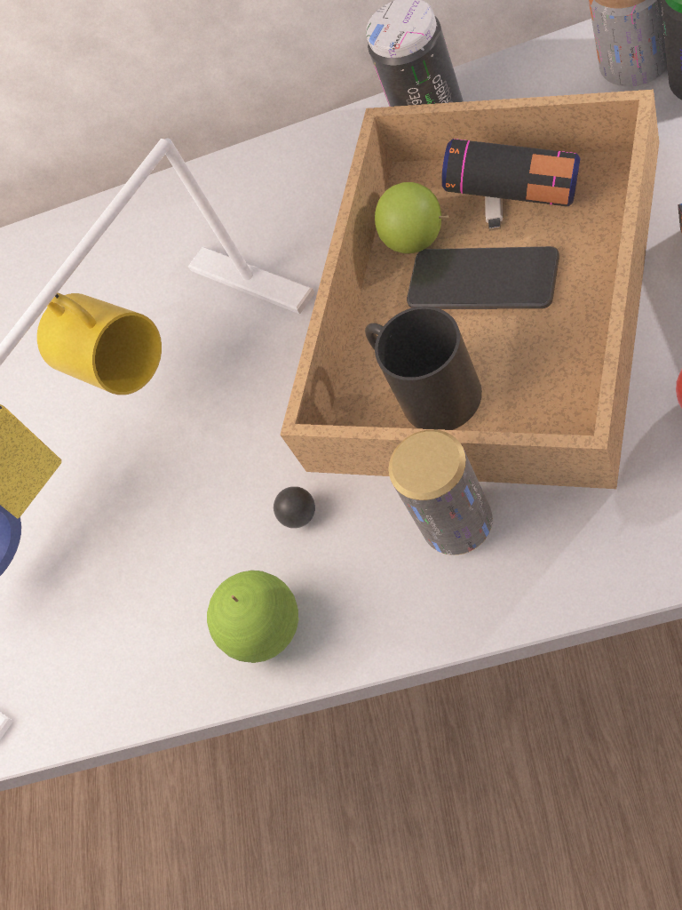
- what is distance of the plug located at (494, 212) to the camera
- 122.2 centimetres
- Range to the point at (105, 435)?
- 125.6 centimetres
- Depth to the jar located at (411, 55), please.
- 119.4 centimetres
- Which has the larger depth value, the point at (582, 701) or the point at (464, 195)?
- the point at (582, 701)
